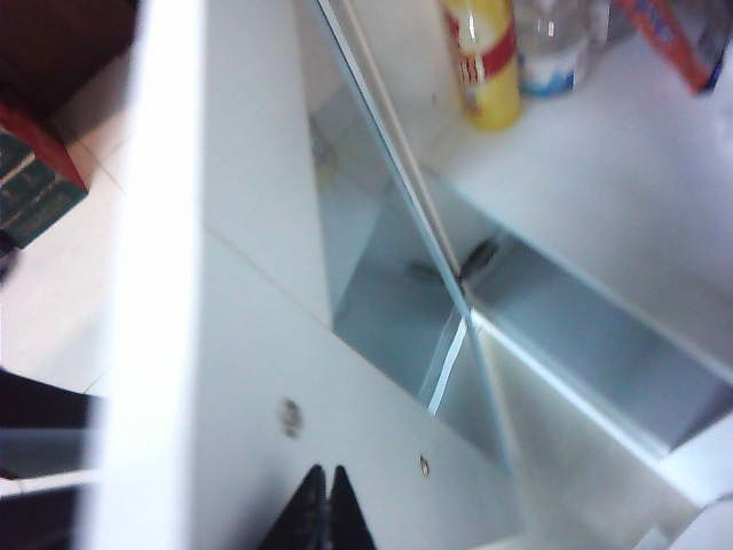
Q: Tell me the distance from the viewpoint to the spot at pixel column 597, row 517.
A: 80.1 cm
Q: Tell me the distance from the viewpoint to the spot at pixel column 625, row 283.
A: 45.8 cm
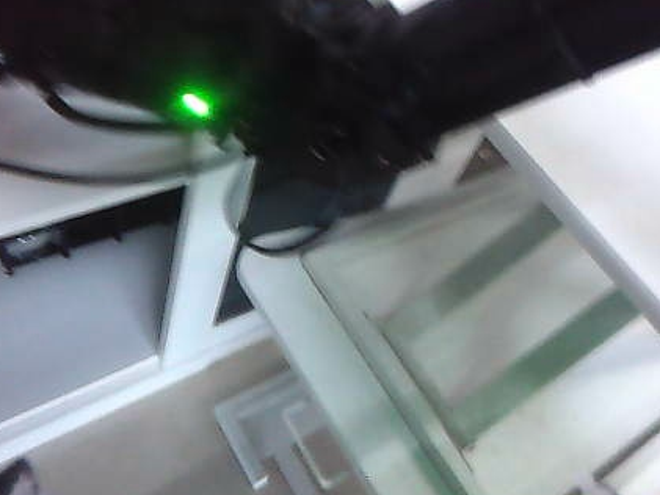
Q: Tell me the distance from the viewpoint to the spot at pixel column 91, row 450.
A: 102.7 cm
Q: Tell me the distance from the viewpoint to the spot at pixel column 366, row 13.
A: 31.5 cm
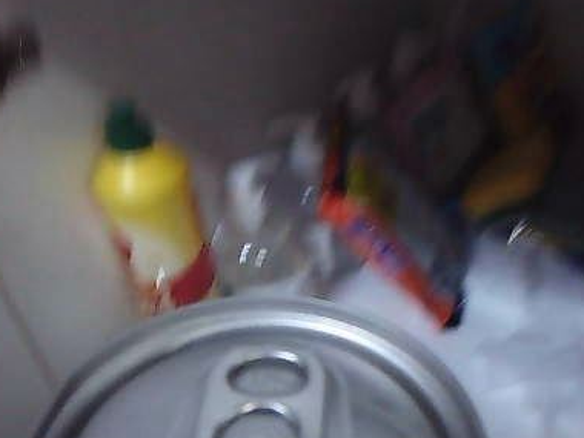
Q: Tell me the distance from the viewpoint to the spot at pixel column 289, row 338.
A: 9.6 cm
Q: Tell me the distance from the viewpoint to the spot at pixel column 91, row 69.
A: 43.2 cm
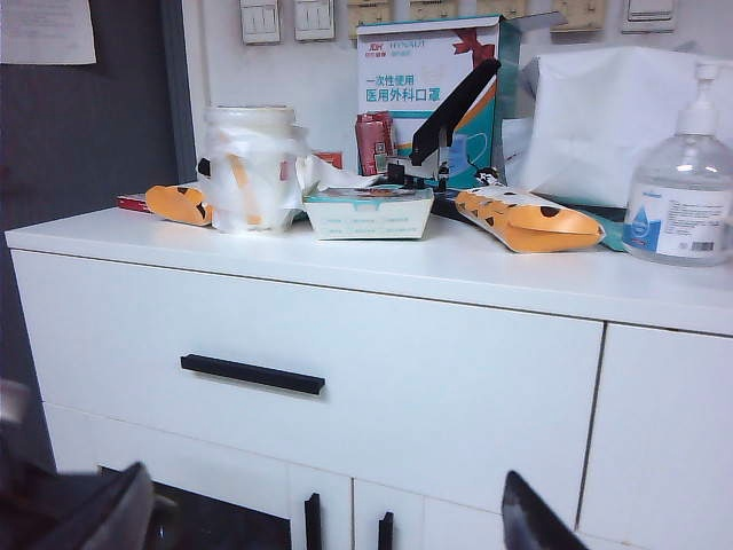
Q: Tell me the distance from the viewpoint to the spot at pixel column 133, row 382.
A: 55.8 cm
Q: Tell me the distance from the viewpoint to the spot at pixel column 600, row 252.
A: 48.2 cm
